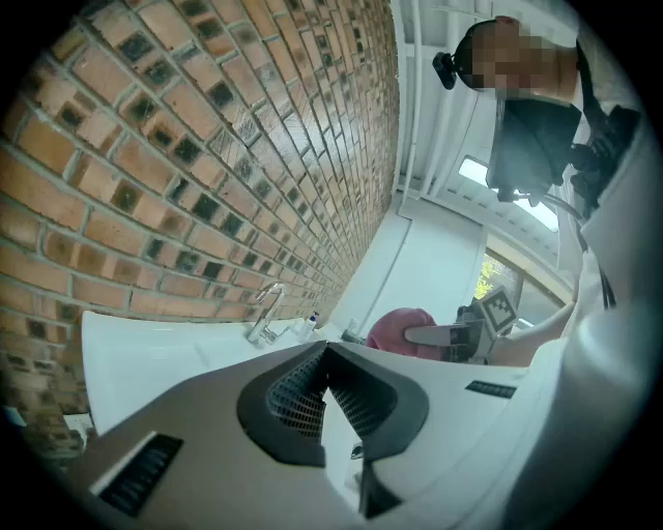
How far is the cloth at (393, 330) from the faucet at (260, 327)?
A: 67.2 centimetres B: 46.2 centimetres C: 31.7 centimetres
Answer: B
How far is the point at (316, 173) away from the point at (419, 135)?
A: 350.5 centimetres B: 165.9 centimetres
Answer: B
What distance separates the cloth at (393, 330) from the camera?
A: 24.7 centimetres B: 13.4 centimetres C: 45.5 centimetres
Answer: A
